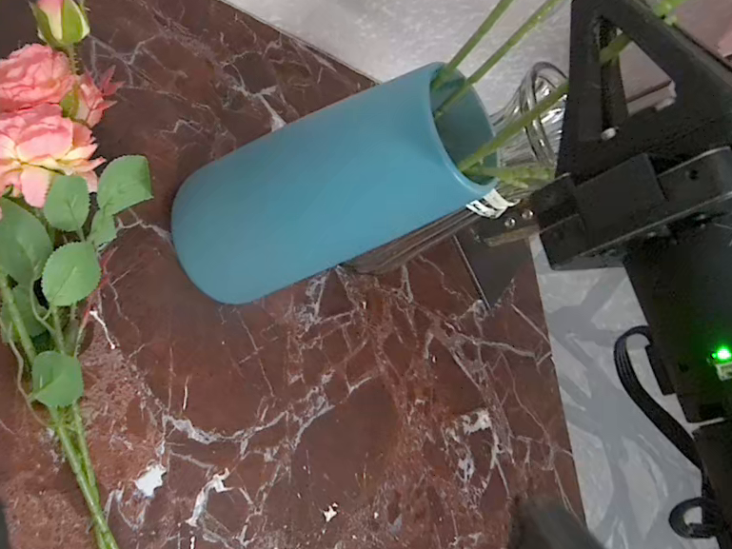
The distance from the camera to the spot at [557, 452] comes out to 80.1cm.
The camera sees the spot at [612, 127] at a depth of 26.5cm.
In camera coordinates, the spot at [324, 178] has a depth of 35.9cm.
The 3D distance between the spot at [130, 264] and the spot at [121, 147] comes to 8.0cm.
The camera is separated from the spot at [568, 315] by 90.7cm.
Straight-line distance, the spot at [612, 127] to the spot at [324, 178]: 15.2cm.
